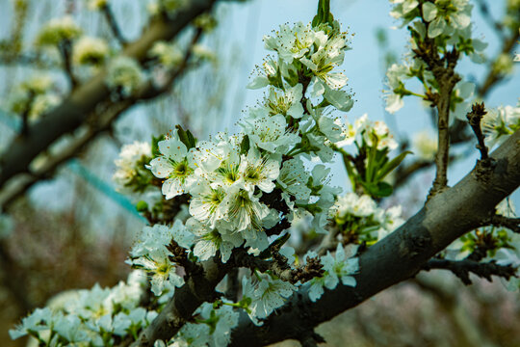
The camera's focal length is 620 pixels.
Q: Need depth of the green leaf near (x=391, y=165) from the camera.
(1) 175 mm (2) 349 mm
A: (2) 349 mm
